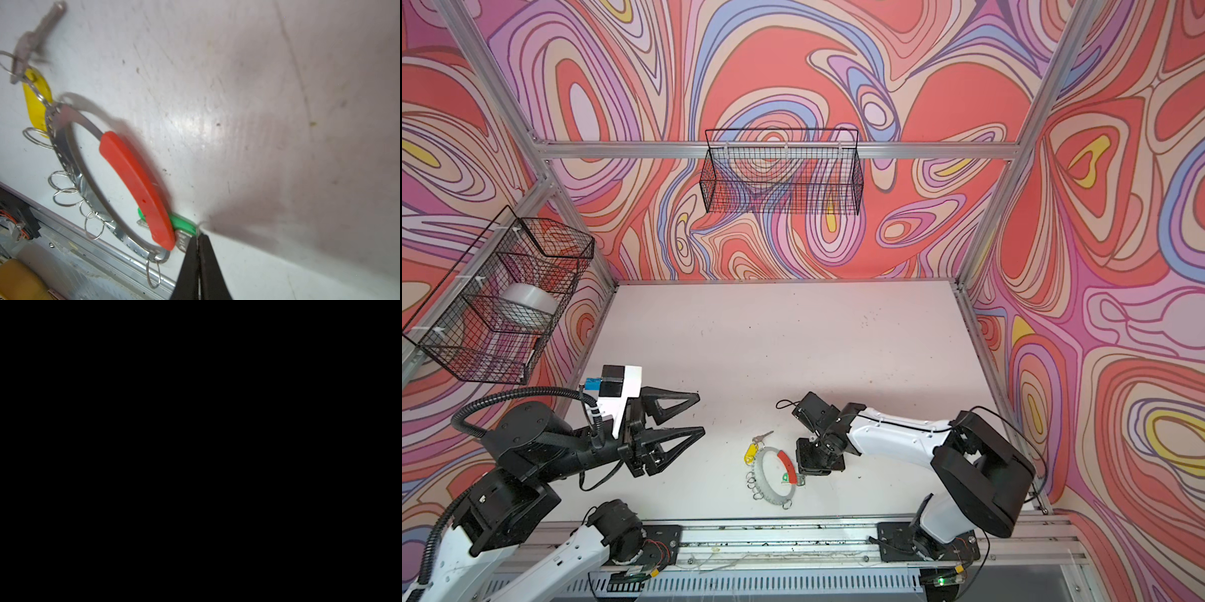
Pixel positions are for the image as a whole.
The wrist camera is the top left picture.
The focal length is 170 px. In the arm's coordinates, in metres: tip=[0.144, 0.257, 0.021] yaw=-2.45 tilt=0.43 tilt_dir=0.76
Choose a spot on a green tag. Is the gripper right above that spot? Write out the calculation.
Green tag: at (183, 223)
Spot straight below the gripper: (203, 226)
Gap right in the picture ≈ -0.013 m
Gap up in the picture ≈ -0.001 m
Picture right, in the arm's axes = (cos(yaw), sin(yaw)) = (cos(-2.45), sin(-2.45)) = (-0.770, -0.638)
Picture up, in the arm's axes = (-sin(yaw), cos(yaw)) = (0.638, -0.770)
Move = gap right · picture right + gap up · picture up = -0.013 · (-0.770, -0.638) + (-0.001) · (0.638, -0.770) = (0.009, 0.009) m
Goal = tip + move = (0.144, 0.257) + (0.009, 0.009) = (0.153, 0.266) m
Distance to move = √(0.009² + 0.009²) = 0.013 m
Lined up (within 0.02 m)? 0.013 < 0.02, so yes
